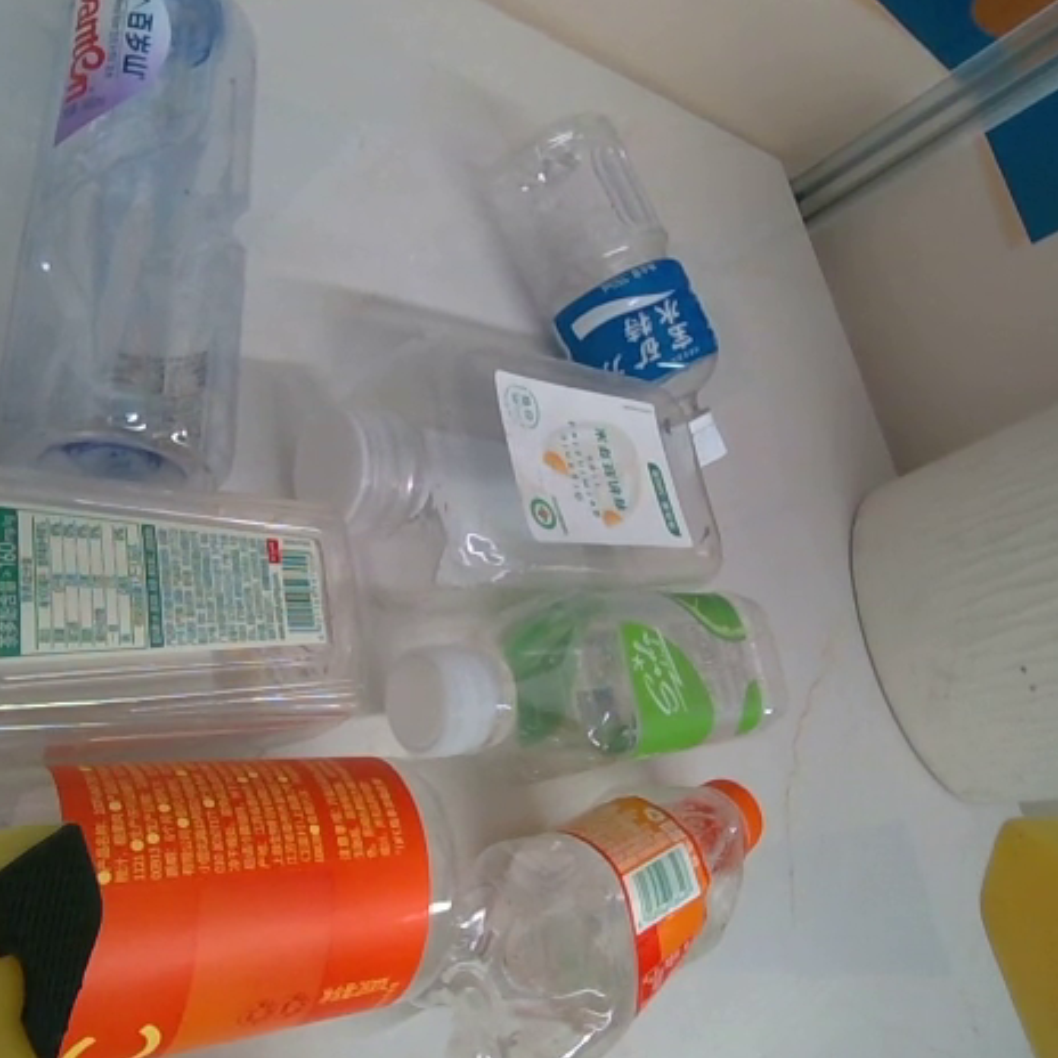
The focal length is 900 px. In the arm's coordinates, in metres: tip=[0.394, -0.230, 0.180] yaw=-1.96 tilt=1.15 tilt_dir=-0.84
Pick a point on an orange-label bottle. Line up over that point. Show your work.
Orange-label bottle: at (263, 885)
Spot straight below the gripper: (135, 937)
Error right in the picture ≈ 0.022 m
Error up in the picture ≈ 0.011 m
Picture right, in the arm's axes = (cos(yaw), sin(yaw)) = (cos(-1.96), sin(-1.96)) = (-0.379, -0.925)
Picture up, in the arm's axes = (-sin(yaw), cos(yaw)) = (0.925, -0.379)
Move = error right × picture right + error up × picture up = 0.022 × (-0.379, -0.925) + 0.011 × (0.925, -0.379) = (0.002, -0.025) m
Target = tip + move = (0.394, -0.230) + (0.002, -0.025) = (0.396, -0.255) m
Length of the move = √(0.002² + (-0.025)²) = 0.025 m
Lined up to begin with (within 0.02 m)? 0.025 ≥ 0.02, so no
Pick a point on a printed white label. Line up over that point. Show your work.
Printed white label: at (46, 580)
Spot straight below the gripper: (135, 937)
Error right in the picture ≈ -0.030 m
Error up in the picture ≈ 0.061 m
Picture right, in the arm's axes = (cos(yaw), sin(yaw)) = (cos(-1.96), sin(-1.96)) = (-0.379, -0.925)
Picture up, in the arm's axes = (-sin(yaw), cos(yaw)) = (0.925, -0.379)
Move = error right × picture right + error up × picture up = -0.030 × (-0.379, -0.925) + 0.061 × (0.925, -0.379) = (0.068, 0.005) m
Target = tip + move = (0.394, -0.230) + (0.068, 0.005) = (0.462, -0.225) m
Length of the move = √(0.068² + 0.005²) = 0.068 m
Lined up to begin with (within 0.02 m)? 0.068 ≥ 0.02, so no
